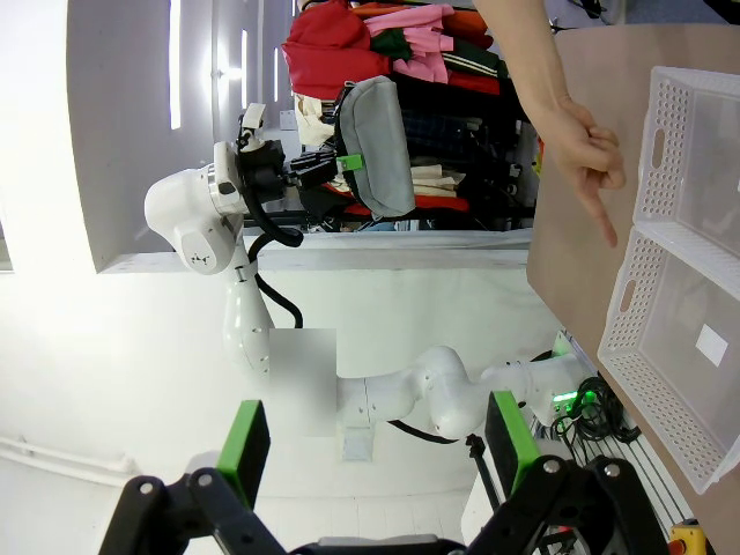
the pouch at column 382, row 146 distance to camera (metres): 0.590
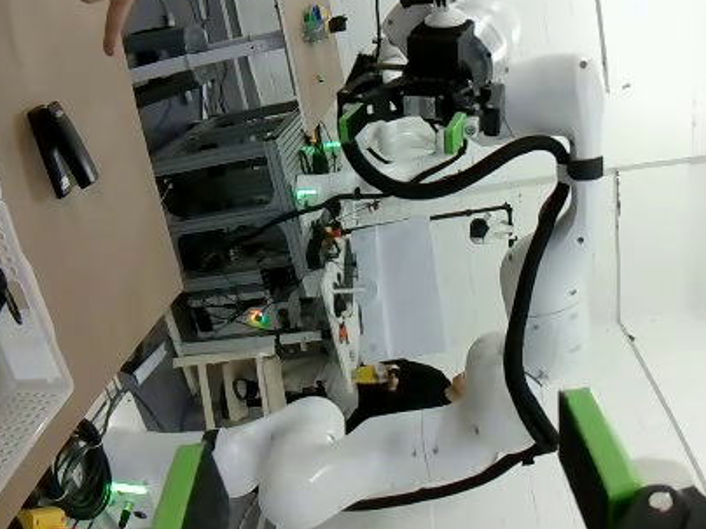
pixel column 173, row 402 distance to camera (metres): 2.801
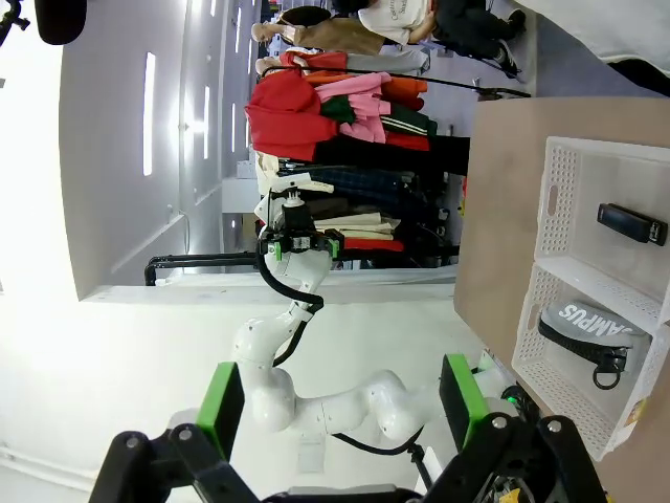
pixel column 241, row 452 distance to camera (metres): 2.224
